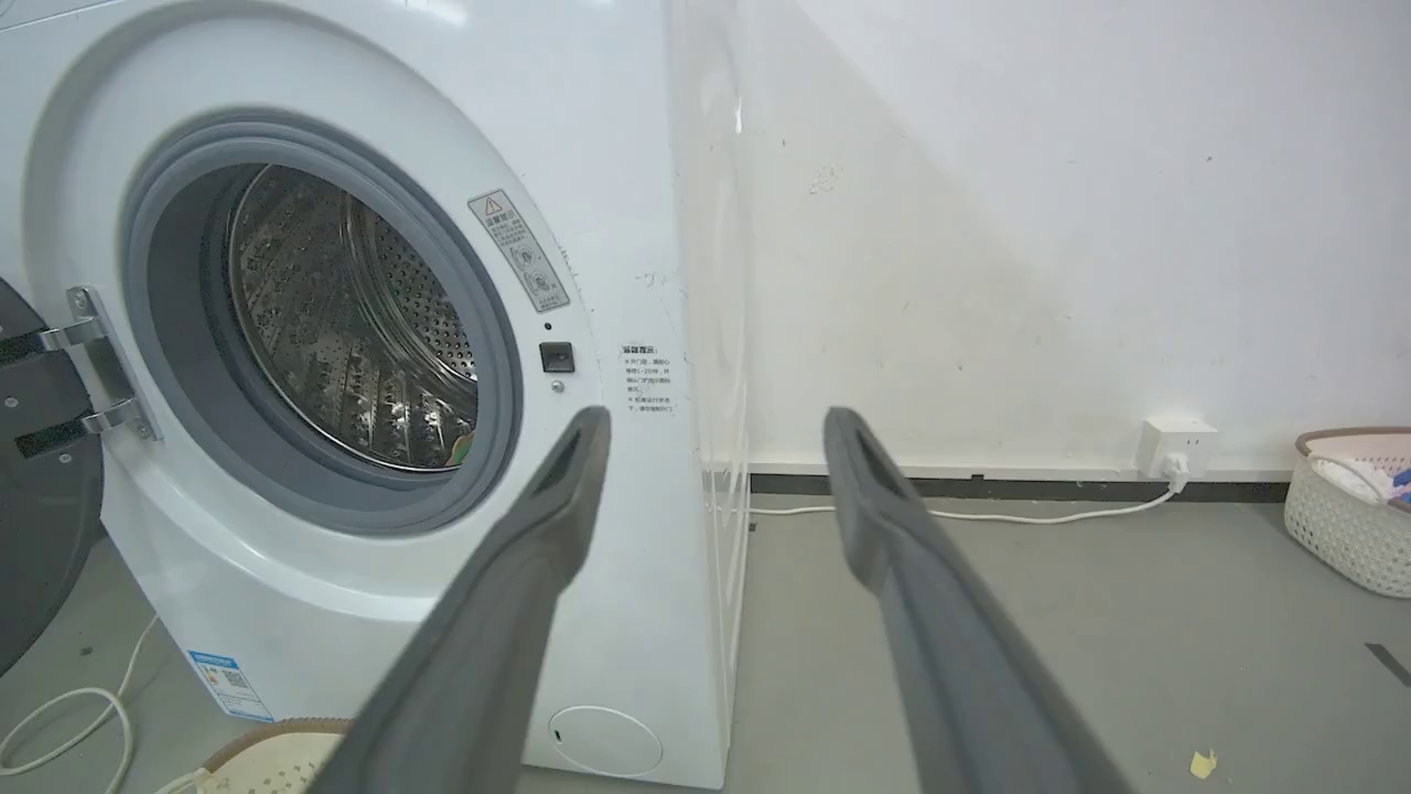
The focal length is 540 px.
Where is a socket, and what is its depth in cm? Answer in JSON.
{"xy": [1173, 433], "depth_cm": 81.9}
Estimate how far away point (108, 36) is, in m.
0.321
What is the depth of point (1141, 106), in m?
0.679
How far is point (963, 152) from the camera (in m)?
0.734
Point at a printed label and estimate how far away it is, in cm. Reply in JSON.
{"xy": [497, 213], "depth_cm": 34.0}
